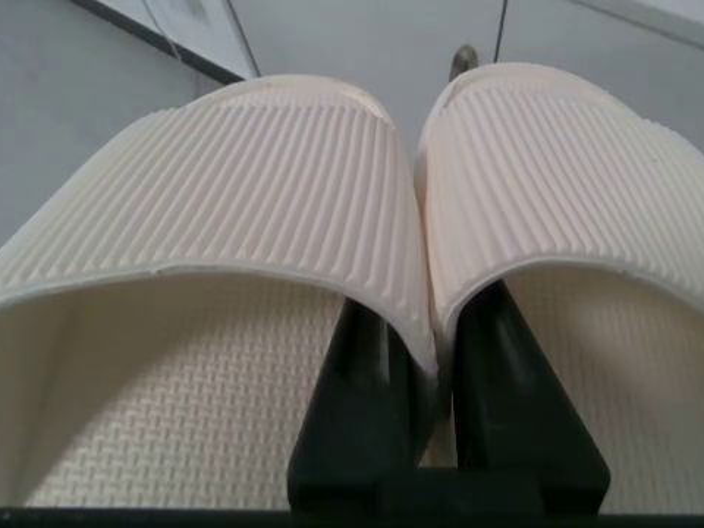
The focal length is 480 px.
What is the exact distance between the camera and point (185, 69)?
1364 mm

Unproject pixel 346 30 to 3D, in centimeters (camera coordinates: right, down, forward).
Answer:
(-0.4, -18.4, 37.5)

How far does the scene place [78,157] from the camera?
1.32m

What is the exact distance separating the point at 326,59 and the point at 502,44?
0.585 ft

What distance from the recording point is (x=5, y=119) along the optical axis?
1.43 meters

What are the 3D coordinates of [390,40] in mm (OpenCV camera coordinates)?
(29, -168, 355)

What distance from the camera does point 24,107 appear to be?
143.2 centimetres

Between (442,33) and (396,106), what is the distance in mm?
101

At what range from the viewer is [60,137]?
136.5 centimetres

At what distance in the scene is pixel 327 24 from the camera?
1.262 ft

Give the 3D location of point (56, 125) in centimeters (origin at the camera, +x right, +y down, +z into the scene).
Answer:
(-82.1, -38.7, 138.3)

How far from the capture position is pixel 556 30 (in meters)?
0.27

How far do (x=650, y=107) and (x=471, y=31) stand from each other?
4.74 inches

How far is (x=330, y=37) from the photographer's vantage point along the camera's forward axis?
396 millimetres

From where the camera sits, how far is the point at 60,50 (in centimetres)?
148.1
